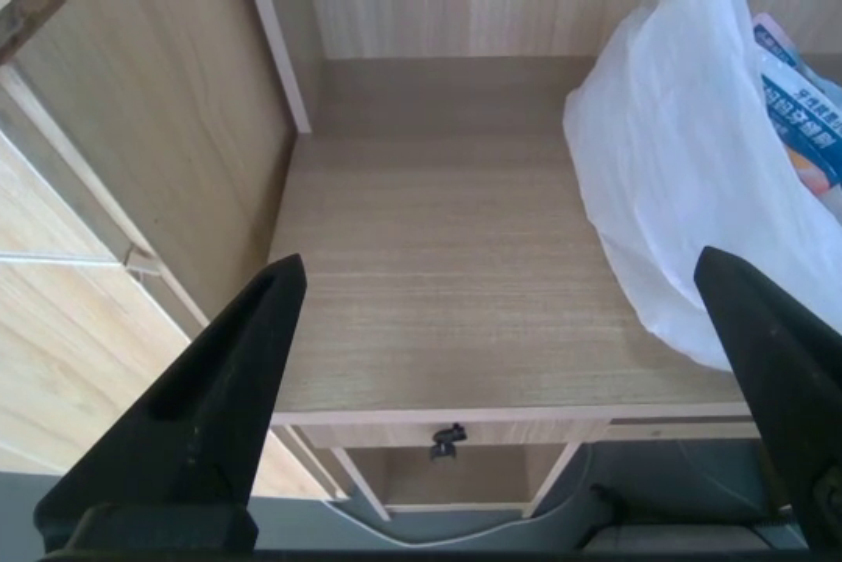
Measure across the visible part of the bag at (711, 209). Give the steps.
Physical size ≈ 15.8 cm
Endpoints: (611, 268), (790, 163)
Size in the image = √((790 - 611)² + (268 - 163)²) = 208 px
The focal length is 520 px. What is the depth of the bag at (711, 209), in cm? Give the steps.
Distance = focal length × physical size / size in the image = 520 × 15.8 / 208 = 39.5 cm
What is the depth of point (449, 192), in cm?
50.8
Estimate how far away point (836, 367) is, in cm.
8.9
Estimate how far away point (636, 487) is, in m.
1.008
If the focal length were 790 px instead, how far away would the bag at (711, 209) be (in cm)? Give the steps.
Distance = focal length × physical size / size in the image = 790 × 15.8 / 208 = 60.0 cm
